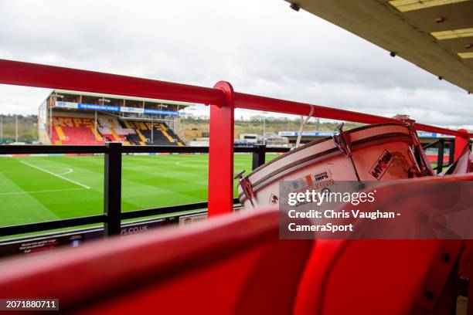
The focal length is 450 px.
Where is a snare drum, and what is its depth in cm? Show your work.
Position in the image: (334, 164)
Edges: (238, 187), (414, 141)
Apparent size = √((414 − 238)² + (187 − 141)²) = 182 px
True size ≈ 45.3 cm
Depth = focal length × true size / apparent size = 450 × 45.3 / 182 = 112.0 cm
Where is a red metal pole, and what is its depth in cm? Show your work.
Position in the image: (222, 154)
Edges: (220, 214), (223, 81)
Apparent size = √((223 − 220)² + (214 − 81)²) = 133 px
True size ≈ 35.4 cm
Depth = focal length × true size / apparent size = 450 × 35.4 / 133 = 119.8 cm
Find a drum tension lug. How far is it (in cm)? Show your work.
Position in the image: (345, 148)
Edges: (337, 126), (362, 188)
Apparent size = √((362 − 337)² + (188 − 126)²) = 67 px
True size ≈ 16.4 cm
Depth = focal length × true size / apparent size = 450 × 16.4 / 67 = 110.1 cm
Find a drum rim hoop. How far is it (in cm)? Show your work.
Position in the image: (321, 154)
Edges: (238, 194), (405, 133)
Apparent size = √((405 − 238)² + (194 − 133)²) = 178 px
True size ≈ 47.4 cm
Depth = focal length × true size / apparent size = 450 × 47.4 / 178 = 119.8 cm
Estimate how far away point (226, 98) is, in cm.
118.1
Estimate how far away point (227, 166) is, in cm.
118.9
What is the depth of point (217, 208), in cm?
121.9
